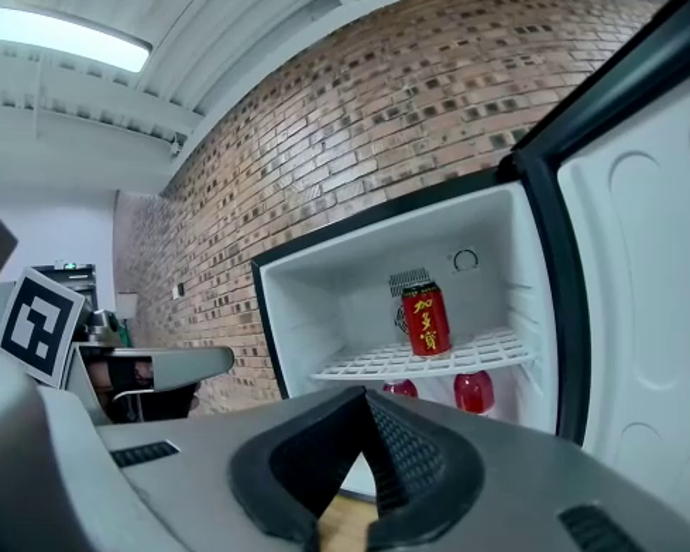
1. Report the depth value at the can @ (425, 319). Use centimeters.
Around 29 centimeters.
2. Check if the spot at pixel (572, 276) is closer to camera than the spot at pixel (337, 192).
yes
3. Nearer to camera: the spot at pixel (567, 266), or the spot at pixel (394, 157)?
Closer: the spot at pixel (567, 266)
4. What's nearer the camera in this picture, the spot at pixel (519, 110) or the spot at pixel (229, 294)?
The spot at pixel (519, 110), I think.
5. Depth reading at the spot at pixel (411, 130)? Use centimeters.
It's about 60 centimeters away.
6. Estimate the distance that separates the spot at pixel (519, 110) and the can @ (425, 319). Use centimeters.
Estimated: 71 centimeters.
7. Tell me how far it is between the spot at pixel (394, 157) and the spot at pixel (567, 266). Use centimeters.
It's about 65 centimeters.
